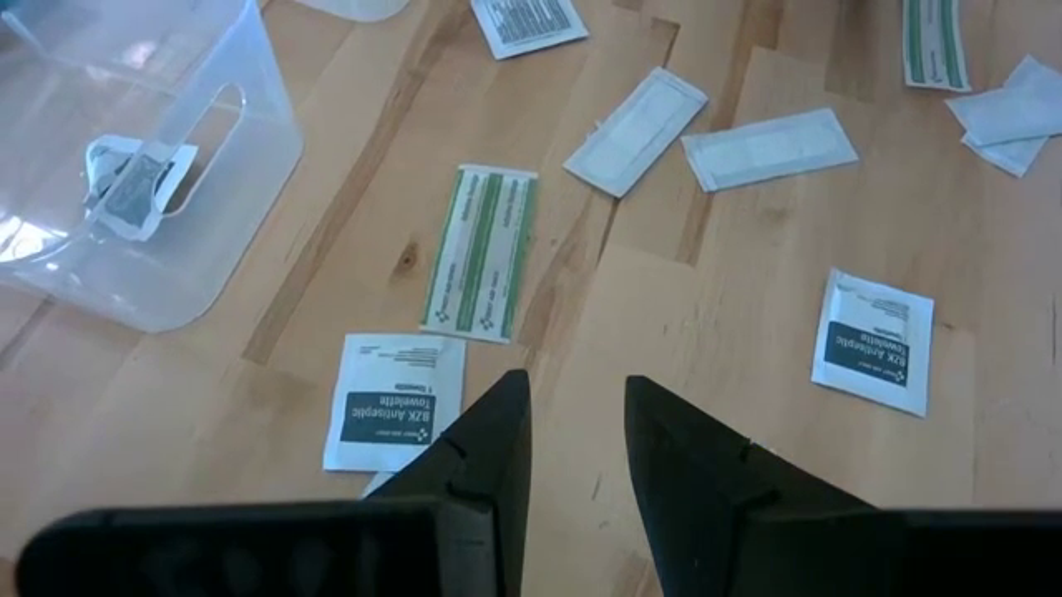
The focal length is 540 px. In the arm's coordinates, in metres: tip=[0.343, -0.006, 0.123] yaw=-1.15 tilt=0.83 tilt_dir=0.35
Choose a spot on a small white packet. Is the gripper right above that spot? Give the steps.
Small white packet: pixel (875, 320)
Where the gripper would land: (539, 485)
Error right in the image ≈ 0.152 m
Error up in the image ≈ 0.071 m
Image right, in the arm's axes = (cos(yaw), sin(yaw)) = (cos(-1.15), sin(-1.15)) = (0.408, -0.913)
Image up, in the arm's axes = (-sin(yaw), cos(yaw)) = (0.913, 0.408)
Move = error right × image right + error up × image up = 0.152 × (0.408, -0.913) + 0.071 × (0.913, 0.408) = (0.127, -0.110) m
New position = tip + move = (0.343, -0.006) + (0.127, -0.110) = (0.470, -0.116) m
Length of the move = √(0.127² + (-0.110)²) = 0.168 m
Lined up (within 0.02 m)? 0.168 ≥ 0.02, so no
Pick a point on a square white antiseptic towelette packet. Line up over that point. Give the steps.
Square white antiseptic towelette packet: pixel (400, 383)
Where the gripper would land: (539, 485)
Error right in the image ≈ -0.058 m
Error up in the image ≈ 0.040 m
Image right, in the arm's axes = (cos(yaw), sin(yaw)) = (cos(-1.15), sin(-1.15)) = (0.408, -0.913)
Image up, in the arm's axes = (-sin(yaw), cos(yaw)) = (0.913, 0.408)
Move = error right × image right + error up × image up = -0.058 × (0.408, -0.913) + 0.040 × (0.913, 0.408) = (0.013, 0.069) m
New position = tip + move = (0.343, -0.006) + (0.013, 0.069) = (0.356, 0.063) m
Length of the move = √(0.013² + 0.069²) = 0.070 m
Lined up before the move (within 0.02 m)? 0.070 ≥ 0.02, so no
